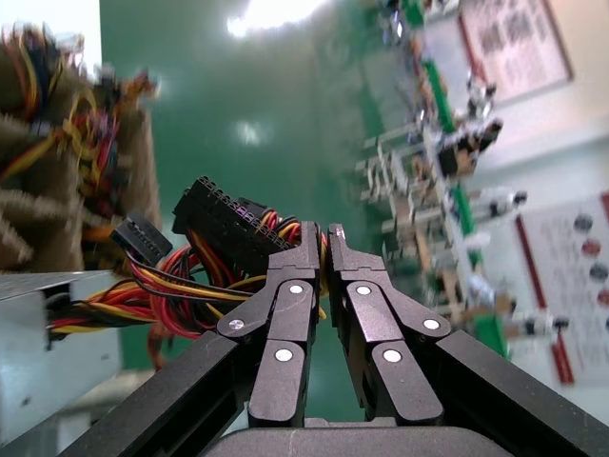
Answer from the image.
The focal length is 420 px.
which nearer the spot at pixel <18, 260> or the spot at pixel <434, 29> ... the spot at pixel <18, 260>
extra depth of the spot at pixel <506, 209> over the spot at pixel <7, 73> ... 18.8 ft
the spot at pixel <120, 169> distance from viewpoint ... 1.8 ft
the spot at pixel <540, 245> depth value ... 20.0 ft
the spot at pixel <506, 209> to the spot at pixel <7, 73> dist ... 21.7 ft
